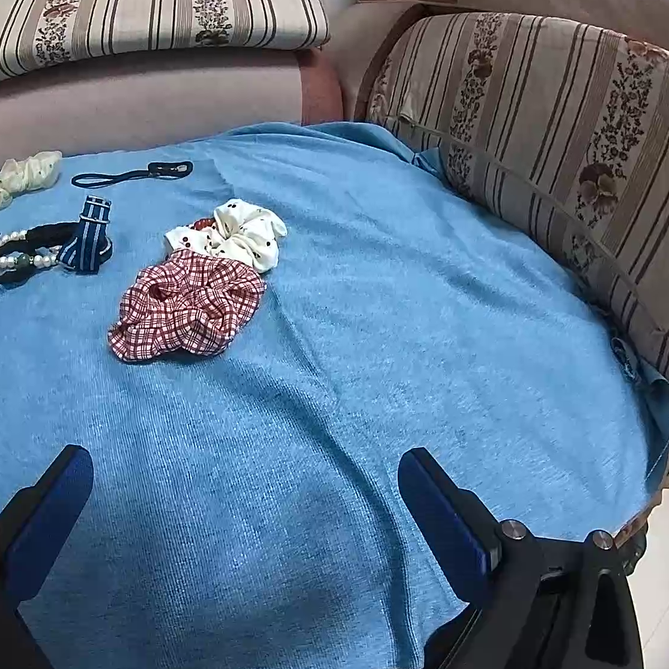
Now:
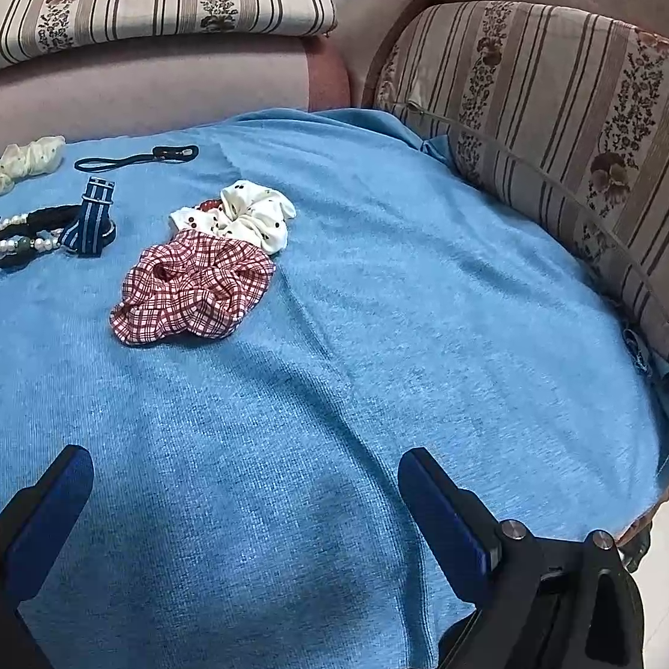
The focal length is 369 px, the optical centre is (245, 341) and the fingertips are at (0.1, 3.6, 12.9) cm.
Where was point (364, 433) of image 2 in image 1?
[349, 445]
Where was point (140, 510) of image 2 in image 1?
[139, 519]
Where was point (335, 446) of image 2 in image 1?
[322, 458]
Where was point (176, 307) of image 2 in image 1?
[171, 326]
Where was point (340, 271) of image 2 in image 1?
[330, 288]
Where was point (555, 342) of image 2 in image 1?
[543, 353]
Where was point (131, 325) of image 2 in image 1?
[128, 343]
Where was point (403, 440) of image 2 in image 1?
[387, 452]
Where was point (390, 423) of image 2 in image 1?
[374, 435]
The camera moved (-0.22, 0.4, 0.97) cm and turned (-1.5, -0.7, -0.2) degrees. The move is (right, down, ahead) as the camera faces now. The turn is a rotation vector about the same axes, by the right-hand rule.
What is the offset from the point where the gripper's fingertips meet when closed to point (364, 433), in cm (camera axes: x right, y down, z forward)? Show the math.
In image 1: (349, 445)
Lens distortion: too large to triangulate
Depth by eye ≈ 15.6 cm
Right of the camera ≈ 5.3 cm
Down from the camera ≈ 4.1 cm
Offset = (right, down, depth) − fingertips = (5.3, 4.1, 15.6) − (0.1, 3.6, 12.9) = (5.2, 0.5, 2.7) cm
Is that point where the fingertips would close? no
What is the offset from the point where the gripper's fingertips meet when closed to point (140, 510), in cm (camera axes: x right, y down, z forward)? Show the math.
In image 1: (139, 519)
Lens distortion: too large to triangulate
Depth by eye ≈ 13.8 cm
Right of the camera ≈ -4.4 cm
Down from the camera ≈ 7.1 cm
Offset = (right, down, depth) − fingertips = (-4.4, 7.1, 13.8) − (0.1, 3.6, 12.9) = (-4.5, 3.5, 0.9) cm
Is that point where the fingertips would close? no
